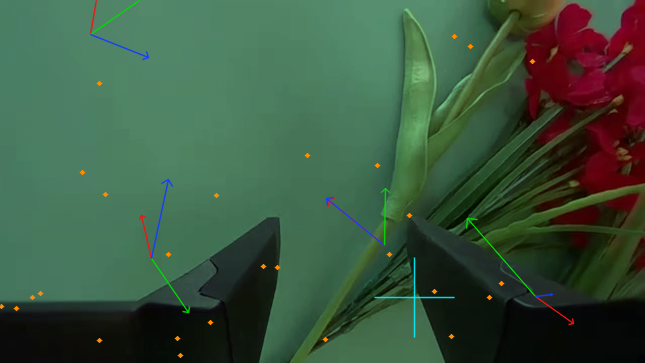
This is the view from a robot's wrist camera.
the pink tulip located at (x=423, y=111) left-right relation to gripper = right
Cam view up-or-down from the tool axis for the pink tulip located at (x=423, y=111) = up
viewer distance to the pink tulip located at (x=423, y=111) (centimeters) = 15.2
